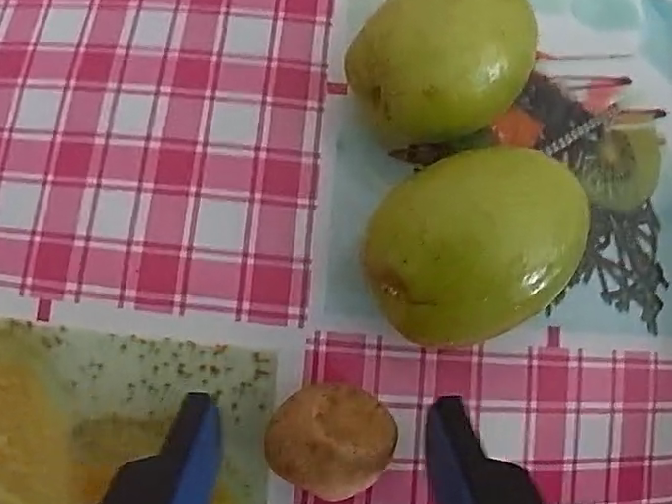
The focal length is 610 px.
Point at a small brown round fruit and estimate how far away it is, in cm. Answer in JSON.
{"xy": [331, 439], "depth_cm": 11.1}
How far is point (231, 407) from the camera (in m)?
0.131
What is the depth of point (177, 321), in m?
0.134
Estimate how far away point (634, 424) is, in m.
0.139
